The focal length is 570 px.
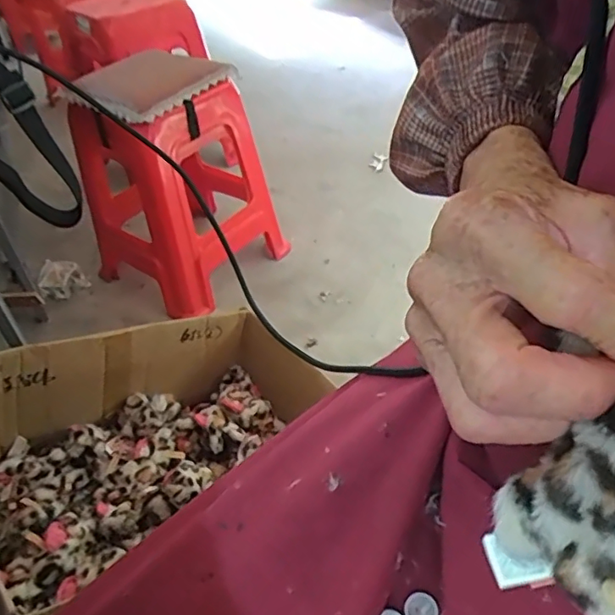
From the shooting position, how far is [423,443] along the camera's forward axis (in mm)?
307

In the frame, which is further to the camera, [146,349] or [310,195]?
[310,195]

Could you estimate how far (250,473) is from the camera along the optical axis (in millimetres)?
343

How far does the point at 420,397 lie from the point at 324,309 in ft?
3.463

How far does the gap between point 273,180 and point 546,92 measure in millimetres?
1576

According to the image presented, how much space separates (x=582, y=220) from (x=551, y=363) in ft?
0.188

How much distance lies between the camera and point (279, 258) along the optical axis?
4.998 feet

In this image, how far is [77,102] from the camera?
4.495ft

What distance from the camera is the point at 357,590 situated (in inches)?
10.68

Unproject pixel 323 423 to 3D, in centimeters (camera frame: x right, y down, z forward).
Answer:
(1.0, 7.3, 36.1)

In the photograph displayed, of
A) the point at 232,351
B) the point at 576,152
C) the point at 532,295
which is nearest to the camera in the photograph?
the point at 532,295

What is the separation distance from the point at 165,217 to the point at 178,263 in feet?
0.407

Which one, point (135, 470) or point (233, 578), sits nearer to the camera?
point (233, 578)

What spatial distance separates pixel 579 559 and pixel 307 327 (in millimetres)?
1164

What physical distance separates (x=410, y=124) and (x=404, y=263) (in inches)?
44.77

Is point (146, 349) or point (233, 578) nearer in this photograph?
point (233, 578)

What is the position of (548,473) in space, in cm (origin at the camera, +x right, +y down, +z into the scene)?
(7.4, 5.1, 17.6)

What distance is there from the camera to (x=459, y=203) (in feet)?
0.602

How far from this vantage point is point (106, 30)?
1.613 meters

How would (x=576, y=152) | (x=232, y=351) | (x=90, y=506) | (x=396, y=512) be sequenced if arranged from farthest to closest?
(x=232, y=351) → (x=90, y=506) → (x=396, y=512) → (x=576, y=152)

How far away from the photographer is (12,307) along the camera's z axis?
1339mm

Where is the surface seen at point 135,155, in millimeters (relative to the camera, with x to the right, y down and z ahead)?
(-361, -320, 1209)

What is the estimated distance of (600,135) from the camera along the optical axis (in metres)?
0.218
